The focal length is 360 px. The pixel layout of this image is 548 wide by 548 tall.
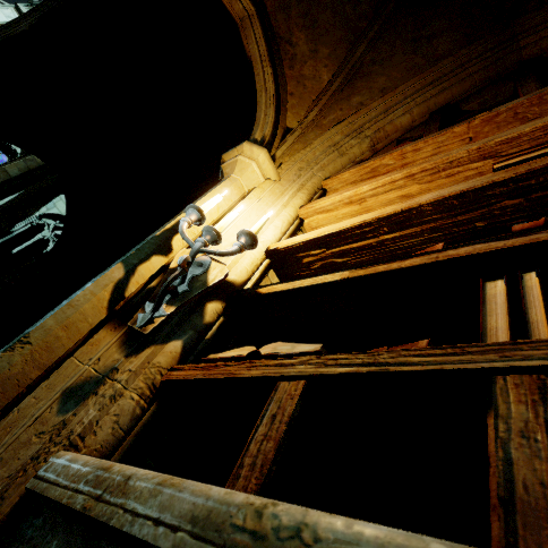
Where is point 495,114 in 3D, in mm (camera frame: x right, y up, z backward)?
(1421, 1023, -2438)

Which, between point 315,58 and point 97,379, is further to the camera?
point 315,58

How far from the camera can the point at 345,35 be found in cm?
412

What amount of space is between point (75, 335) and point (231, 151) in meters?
1.96

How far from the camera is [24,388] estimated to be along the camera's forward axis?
55.2 inches

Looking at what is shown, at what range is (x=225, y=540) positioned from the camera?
64 centimetres

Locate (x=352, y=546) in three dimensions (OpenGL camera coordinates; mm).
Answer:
(118, -413, -542)

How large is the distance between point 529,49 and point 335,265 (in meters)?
2.99

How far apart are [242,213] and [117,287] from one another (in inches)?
41.1

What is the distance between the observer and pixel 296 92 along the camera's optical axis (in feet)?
12.8

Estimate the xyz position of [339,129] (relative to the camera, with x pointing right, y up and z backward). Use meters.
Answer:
(0.62, 1.39, -3.57)

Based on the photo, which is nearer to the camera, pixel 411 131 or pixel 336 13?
pixel 411 131

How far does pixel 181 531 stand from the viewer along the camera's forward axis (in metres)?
0.70

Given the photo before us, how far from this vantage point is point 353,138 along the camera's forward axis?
351 cm

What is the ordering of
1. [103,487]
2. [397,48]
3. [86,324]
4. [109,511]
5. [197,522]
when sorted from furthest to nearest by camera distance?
[397,48] → [86,324] → [103,487] → [109,511] → [197,522]

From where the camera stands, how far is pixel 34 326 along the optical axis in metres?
1.55

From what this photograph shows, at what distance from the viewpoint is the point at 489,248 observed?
1.22m

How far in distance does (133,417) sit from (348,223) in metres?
1.43

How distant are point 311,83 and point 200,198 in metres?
2.30

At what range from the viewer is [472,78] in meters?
3.54

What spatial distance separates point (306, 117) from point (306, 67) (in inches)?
27.3

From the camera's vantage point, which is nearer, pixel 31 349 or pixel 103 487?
pixel 103 487

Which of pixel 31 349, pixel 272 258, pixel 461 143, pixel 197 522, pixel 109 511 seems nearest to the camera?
pixel 197 522
